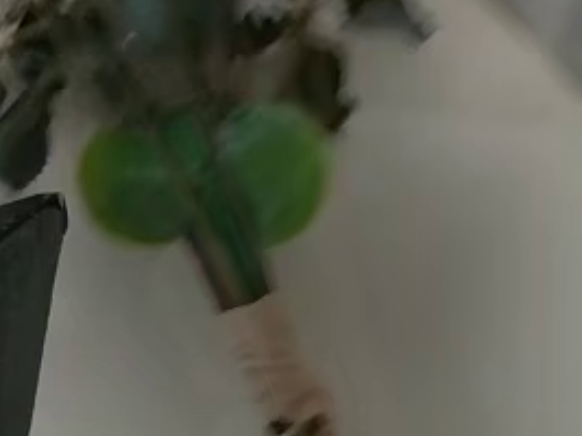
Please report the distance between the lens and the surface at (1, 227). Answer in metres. 0.08m.
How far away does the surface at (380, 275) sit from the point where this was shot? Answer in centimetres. 20cm.
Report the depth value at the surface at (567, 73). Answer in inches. 8in.
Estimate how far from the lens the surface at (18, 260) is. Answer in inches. 3in.
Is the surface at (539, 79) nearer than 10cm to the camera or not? Nope.
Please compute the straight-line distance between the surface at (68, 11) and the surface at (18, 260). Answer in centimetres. 10cm.
